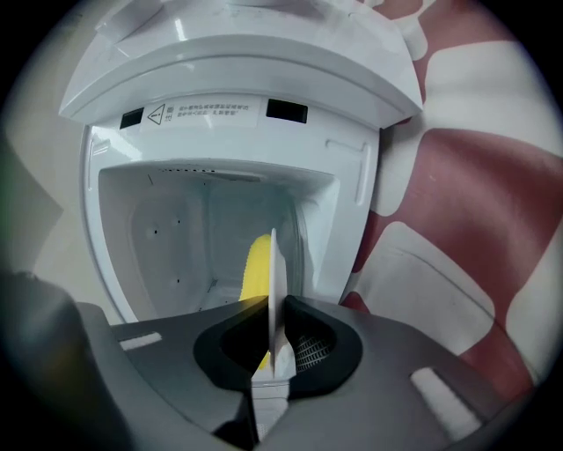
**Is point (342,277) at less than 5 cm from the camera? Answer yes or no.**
no

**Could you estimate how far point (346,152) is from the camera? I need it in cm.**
approximately 7.1 cm

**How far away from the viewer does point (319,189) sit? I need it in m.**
approximately 0.099 m

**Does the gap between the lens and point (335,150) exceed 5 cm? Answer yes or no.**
yes

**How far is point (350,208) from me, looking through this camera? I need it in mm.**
approximately 83 mm

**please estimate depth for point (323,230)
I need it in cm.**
approximately 9.5 cm

